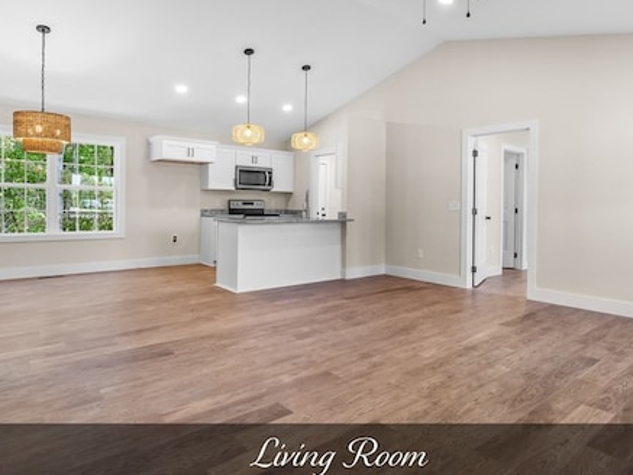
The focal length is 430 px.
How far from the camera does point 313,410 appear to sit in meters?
2.34

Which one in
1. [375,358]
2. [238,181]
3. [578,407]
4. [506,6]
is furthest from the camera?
[238,181]

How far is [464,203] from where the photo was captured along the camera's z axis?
215 inches

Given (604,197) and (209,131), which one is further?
(209,131)

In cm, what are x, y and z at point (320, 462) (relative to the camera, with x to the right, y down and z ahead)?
(2, 95, 189)

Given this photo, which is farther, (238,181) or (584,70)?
(238,181)

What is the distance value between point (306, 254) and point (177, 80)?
2932 millimetres

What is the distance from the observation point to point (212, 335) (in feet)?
11.9

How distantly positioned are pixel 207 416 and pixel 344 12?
4.27 metres

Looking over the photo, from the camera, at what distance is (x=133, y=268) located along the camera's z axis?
7102mm

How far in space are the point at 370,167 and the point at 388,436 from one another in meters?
4.75

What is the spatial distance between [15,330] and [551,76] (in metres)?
5.78

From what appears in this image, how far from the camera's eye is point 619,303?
420 cm

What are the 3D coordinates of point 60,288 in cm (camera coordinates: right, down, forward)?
(-312, 61, 546)

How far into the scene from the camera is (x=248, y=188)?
25.5 feet

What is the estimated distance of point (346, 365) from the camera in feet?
9.69

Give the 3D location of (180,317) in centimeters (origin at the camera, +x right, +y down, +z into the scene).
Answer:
(-127, 75, 417)

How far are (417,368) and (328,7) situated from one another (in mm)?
3806

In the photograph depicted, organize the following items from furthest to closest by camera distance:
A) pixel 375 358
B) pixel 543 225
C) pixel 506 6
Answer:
pixel 543 225 > pixel 506 6 > pixel 375 358

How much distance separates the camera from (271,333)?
3.67 meters

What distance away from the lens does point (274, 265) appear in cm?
562

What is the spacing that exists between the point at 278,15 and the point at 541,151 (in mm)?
3282

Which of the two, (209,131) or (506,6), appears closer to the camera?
(506,6)
